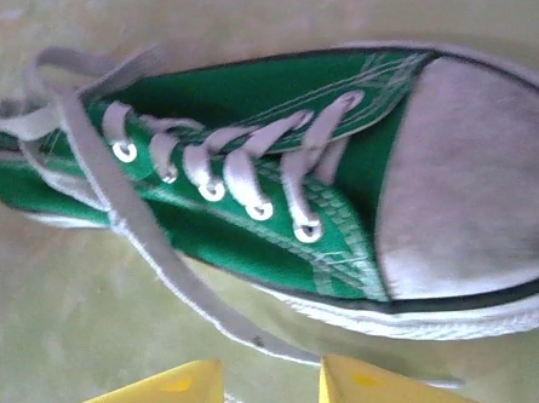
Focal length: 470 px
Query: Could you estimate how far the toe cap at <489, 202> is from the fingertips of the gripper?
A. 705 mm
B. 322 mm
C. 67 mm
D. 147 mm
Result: C
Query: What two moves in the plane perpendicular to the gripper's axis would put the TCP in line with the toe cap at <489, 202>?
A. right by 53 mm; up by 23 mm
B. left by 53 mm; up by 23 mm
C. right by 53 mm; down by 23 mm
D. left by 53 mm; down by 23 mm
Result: A
